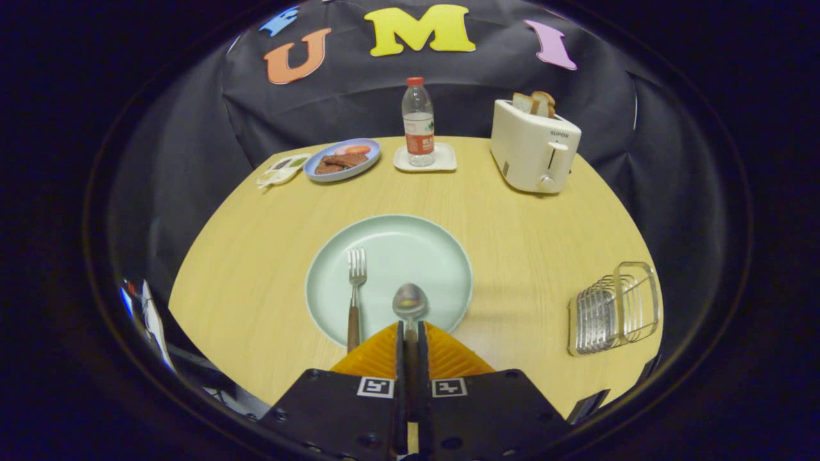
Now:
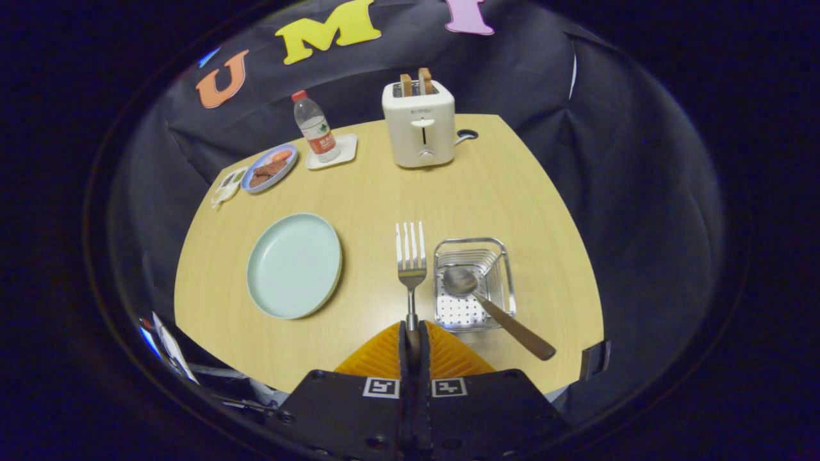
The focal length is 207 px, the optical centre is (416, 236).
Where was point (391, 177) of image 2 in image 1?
[502, 197]
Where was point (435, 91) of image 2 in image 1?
[556, 118]
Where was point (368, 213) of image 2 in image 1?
[487, 232]
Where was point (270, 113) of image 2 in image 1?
[343, 104]
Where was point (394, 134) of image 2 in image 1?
[517, 152]
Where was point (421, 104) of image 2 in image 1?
[557, 127]
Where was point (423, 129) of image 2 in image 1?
[553, 153]
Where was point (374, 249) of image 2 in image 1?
[501, 275]
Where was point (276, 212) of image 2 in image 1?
[353, 210]
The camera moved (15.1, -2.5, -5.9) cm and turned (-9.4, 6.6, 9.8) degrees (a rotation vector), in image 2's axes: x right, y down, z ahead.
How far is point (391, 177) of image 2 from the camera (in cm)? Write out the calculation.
Match in image 1: (502, 197)
Lens distortion: too large to triangulate
Depth by eye ≈ 39.8 cm
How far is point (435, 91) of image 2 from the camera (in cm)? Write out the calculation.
Match in image 1: (556, 118)
Lens distortion: too large to triangulate
Depth by eye ≈ 29.6 cm
